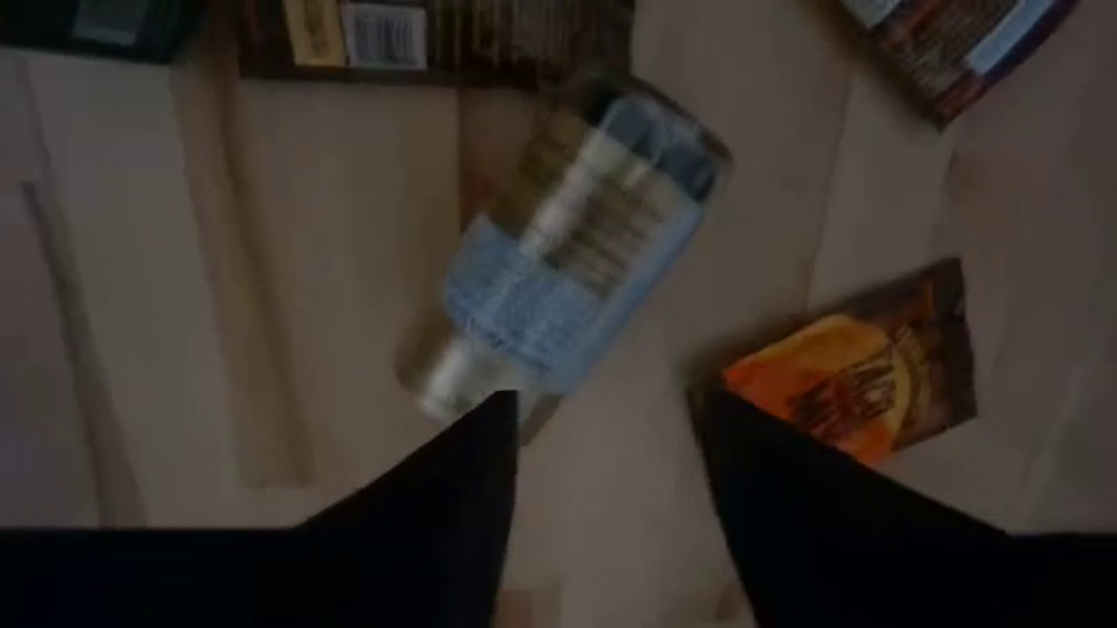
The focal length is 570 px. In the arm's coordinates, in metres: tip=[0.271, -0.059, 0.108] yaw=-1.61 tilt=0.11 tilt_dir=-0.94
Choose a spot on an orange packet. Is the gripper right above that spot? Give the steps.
Orange packet: pixel (857, 377)
Where the gripper would land: (581, 328)
Offset right in the picture ≈ 0.120 m
Offset up in the picture ≈ -0.039 m
Picture right, in the arm's axes = (cos(yaw), sin(yaw)) = (cos(-1.61), sin(-1.61)) = (-0.039, -0.999)
Picture up, in the arm's axes = (-sin(yaw), cos(yaw)) = (0.999, -0.039)
Move = offset right × picture right + offset up × picture up = 0.120 × (-0.039, -0.999) + (-0.039) × (0.999, -0.039) = (-0.044, -0.118) m
Goal = tip + move = (0.271, -0.059) + (-0.044, -0.118) = (0.227, -0.177) m
Distance to move = √((-0.044)² + (-0.118)²) = 0.126 m
Lined up (within 0.02 m)? 0.126 ≥ 0.02, so no
